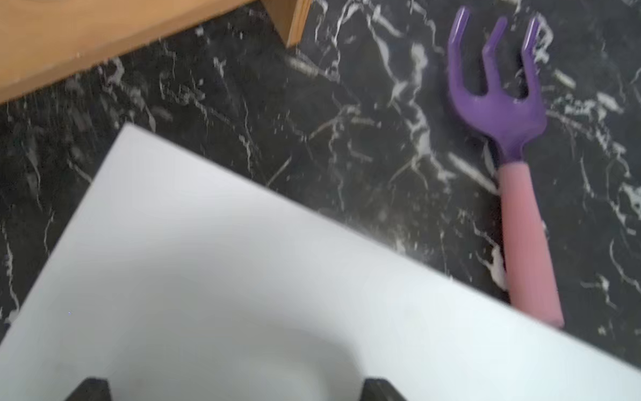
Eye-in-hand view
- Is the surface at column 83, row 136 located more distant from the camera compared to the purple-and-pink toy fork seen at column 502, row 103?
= no
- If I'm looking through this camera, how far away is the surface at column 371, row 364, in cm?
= 10
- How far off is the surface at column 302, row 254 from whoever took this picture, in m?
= 0.10
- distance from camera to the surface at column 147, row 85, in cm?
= 24
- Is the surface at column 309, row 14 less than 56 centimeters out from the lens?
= yes
